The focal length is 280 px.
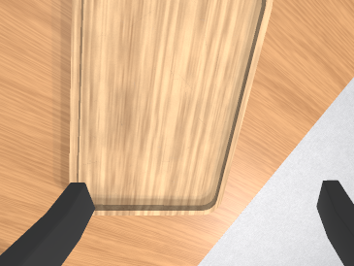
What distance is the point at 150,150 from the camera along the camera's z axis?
29.6 cm

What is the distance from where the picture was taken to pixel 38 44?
248mm

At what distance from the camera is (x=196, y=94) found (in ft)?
0.906

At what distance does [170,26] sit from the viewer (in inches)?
9.77

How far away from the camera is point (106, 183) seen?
0.306m

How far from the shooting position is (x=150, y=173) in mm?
308

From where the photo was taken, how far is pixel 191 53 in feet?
0.851

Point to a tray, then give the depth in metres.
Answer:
[160, 79], 0.267 metres

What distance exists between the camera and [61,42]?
0.249 metres
